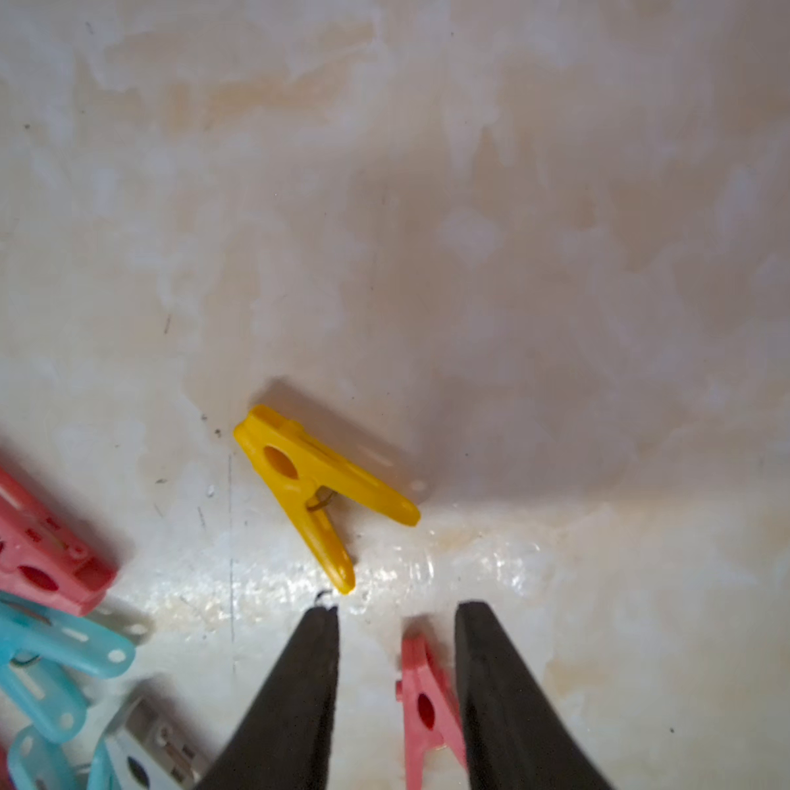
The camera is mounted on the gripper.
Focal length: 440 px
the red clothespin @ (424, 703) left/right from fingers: 0.6 cm to the right
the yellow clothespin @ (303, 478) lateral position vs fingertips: 2.9 cm to the left
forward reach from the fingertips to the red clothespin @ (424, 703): 2.0 cm
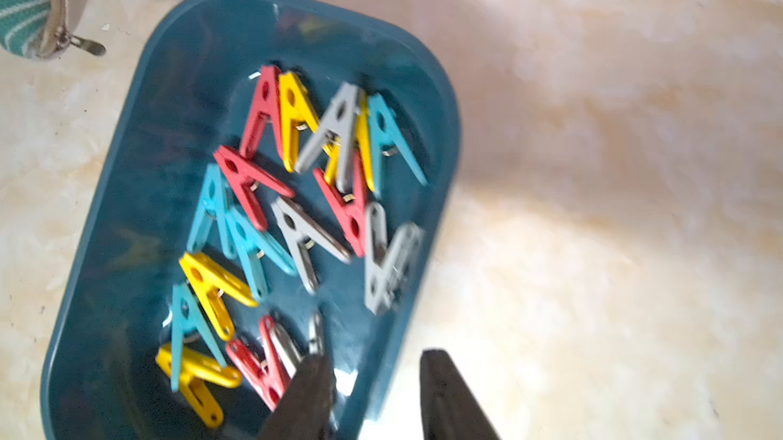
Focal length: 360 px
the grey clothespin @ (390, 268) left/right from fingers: 0.7 cm to the right
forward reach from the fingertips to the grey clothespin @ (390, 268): 9.7 cm
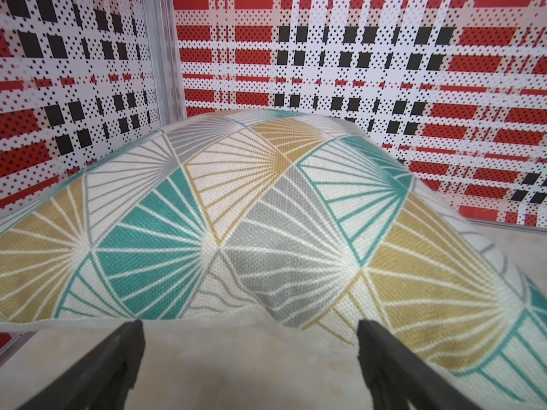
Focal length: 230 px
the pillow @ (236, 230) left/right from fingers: 0.6 cm to the left
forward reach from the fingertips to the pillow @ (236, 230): 4.9 cm
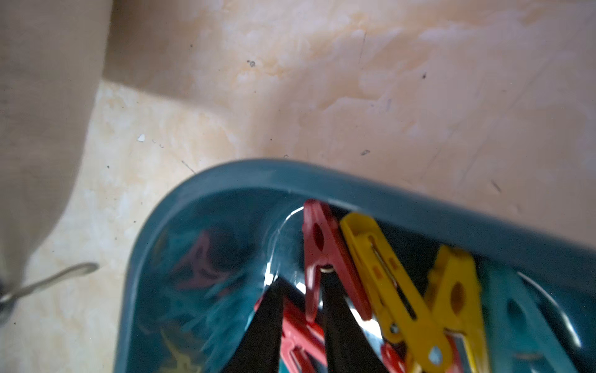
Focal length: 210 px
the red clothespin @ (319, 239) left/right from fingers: 0.5 cm to the right
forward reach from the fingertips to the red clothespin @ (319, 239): 1.5 cm
